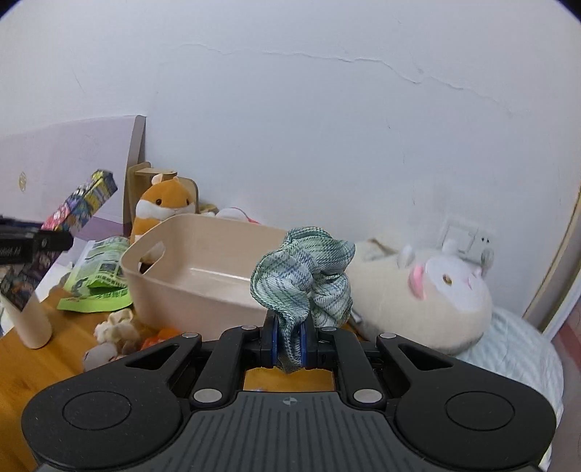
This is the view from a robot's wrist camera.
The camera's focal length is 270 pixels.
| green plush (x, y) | not found |
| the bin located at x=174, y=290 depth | 292 mm |
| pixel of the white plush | x=429, y=290 |
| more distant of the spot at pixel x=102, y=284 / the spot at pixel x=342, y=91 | the spot at pixel x=342, y=91 |
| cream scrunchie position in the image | cream scrunchie not found |
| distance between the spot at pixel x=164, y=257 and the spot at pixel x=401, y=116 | 531 mm |
